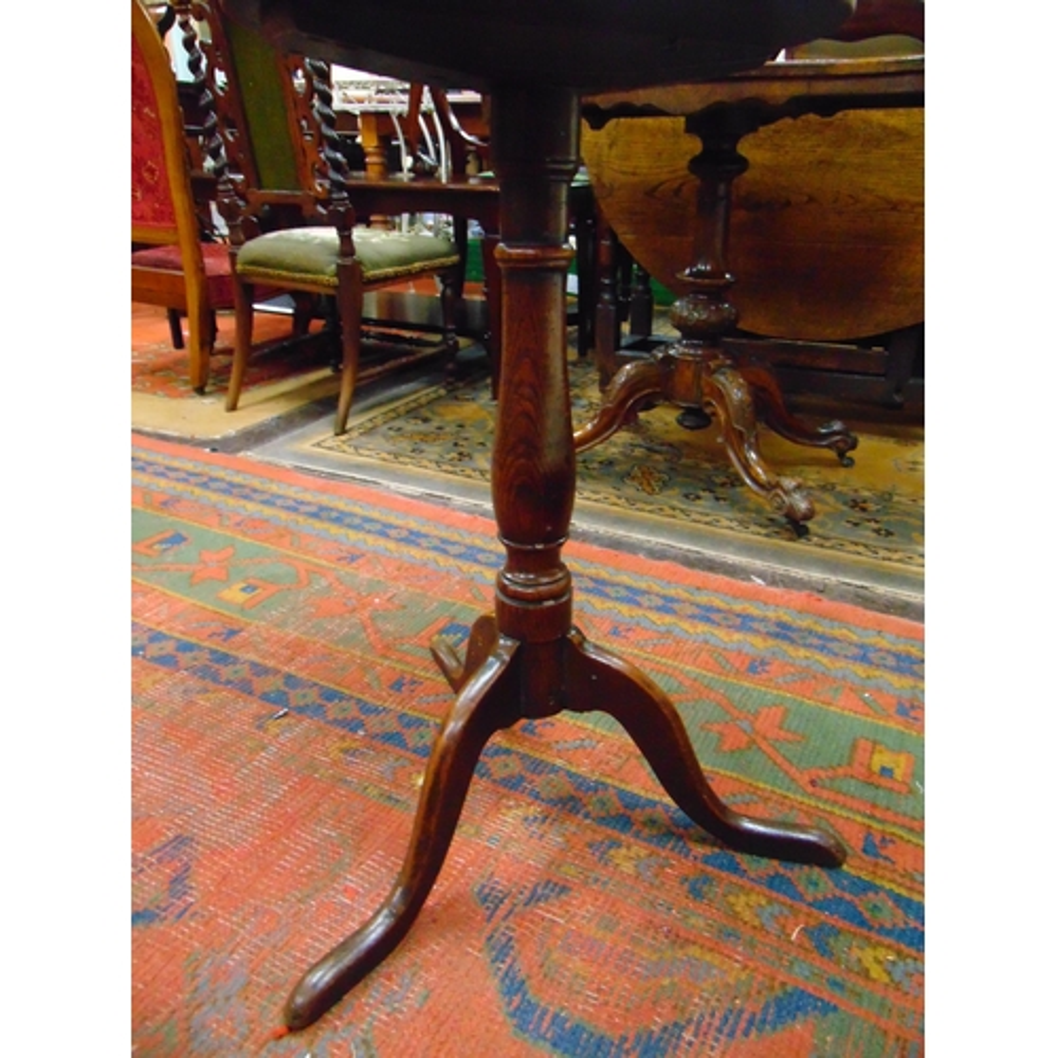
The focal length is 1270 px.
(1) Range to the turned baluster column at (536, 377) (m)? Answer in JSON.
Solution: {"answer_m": 1.000}
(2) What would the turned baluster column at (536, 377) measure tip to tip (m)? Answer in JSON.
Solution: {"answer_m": 0.490}
